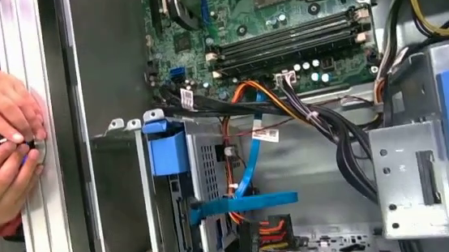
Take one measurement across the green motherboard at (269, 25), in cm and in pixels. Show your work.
Actual span ≈ 25.0 cm
Endpoints: (145, 25), (371, 25)
Apparent span = 371 - 145 = 226 px
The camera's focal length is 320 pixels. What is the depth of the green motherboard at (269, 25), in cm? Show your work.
Distance from the camera = focal length · actual span / apparent span = 320 · 25.0 / 226 = 35.4 cm
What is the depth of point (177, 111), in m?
0.324
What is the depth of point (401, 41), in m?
0.297
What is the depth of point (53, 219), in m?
0.500
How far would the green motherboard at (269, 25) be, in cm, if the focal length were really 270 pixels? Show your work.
Distance from the camera = focal length · actual span / apparent span = 270 · 25.0 / 226 = 29.9 cm
